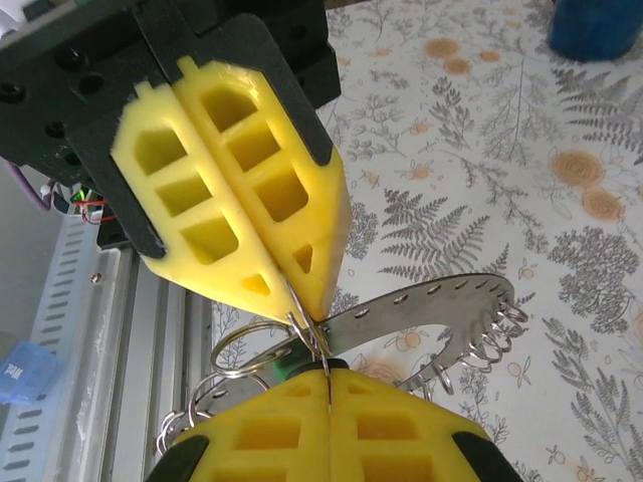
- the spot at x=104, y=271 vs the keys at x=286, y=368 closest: the keys at x=286, y=368
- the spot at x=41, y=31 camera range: 3.4 in
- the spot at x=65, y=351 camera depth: 12.1 in
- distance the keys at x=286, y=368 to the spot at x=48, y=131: 3.6 in
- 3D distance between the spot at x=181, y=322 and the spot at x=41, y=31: 10.1 in
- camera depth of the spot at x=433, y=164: 14.1 in
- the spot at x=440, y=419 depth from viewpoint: 2.6 in
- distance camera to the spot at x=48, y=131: 4.1 in
